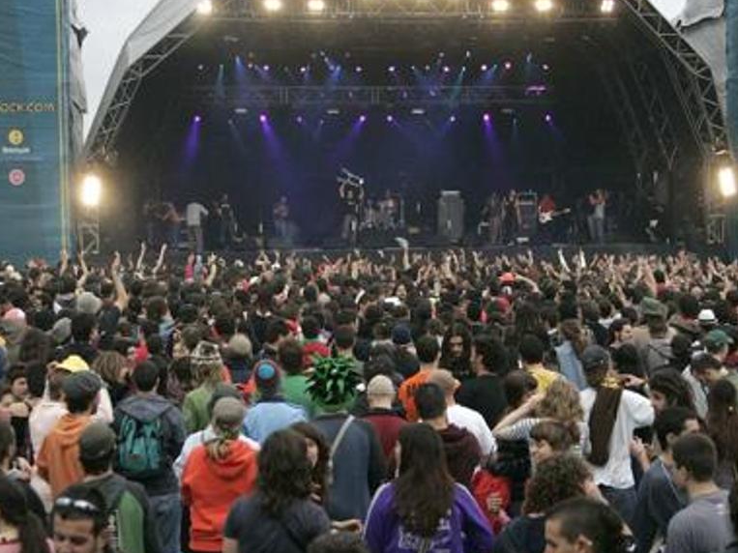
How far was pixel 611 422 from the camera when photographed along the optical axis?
6472 millimetres

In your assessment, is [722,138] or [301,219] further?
[301,219]

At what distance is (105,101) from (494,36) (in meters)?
9.00

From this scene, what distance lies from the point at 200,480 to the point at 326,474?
643 mm

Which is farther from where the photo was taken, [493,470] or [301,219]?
[301,219]

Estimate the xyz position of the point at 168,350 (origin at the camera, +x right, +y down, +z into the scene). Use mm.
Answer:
(-1359, 502, 8822)

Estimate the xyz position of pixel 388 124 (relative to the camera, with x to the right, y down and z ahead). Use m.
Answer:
(0.51, -4.00, 34.02)

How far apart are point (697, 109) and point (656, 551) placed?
23417 mm

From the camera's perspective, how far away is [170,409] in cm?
644

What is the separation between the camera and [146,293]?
1171 centimetres

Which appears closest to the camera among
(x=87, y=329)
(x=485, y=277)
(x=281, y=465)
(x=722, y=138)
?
(x=281, y=465)

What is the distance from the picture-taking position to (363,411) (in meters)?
6.41

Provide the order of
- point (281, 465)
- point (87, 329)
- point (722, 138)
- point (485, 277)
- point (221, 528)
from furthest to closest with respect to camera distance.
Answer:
point (722, 138)
point (485, 277)
point (87, 329)
point (221, 528)
point (281, 465)

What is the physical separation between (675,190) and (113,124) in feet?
42.4

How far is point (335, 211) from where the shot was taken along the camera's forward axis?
1353 inches

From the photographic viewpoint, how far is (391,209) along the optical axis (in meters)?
32.6

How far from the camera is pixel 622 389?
660cm

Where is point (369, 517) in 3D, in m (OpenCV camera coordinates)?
(0.00, 0.96, 5.15)

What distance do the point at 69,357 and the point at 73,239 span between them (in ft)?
58.5

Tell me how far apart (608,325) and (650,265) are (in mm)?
7222

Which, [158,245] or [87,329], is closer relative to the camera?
[87,329]

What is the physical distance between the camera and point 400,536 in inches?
200

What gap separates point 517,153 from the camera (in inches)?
1346
